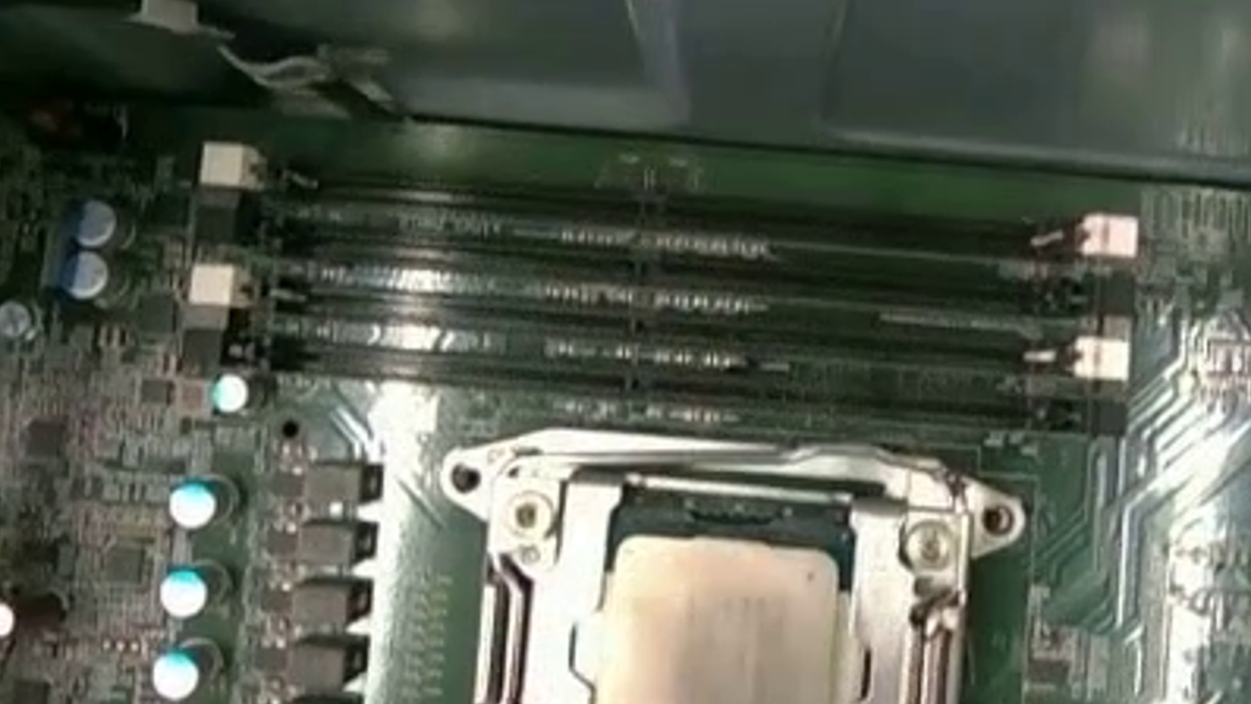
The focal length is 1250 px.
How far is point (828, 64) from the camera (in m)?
0.178
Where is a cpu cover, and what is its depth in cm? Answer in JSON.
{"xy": [523, 667], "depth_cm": 21.3}
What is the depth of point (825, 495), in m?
0.217
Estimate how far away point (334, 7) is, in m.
0.180
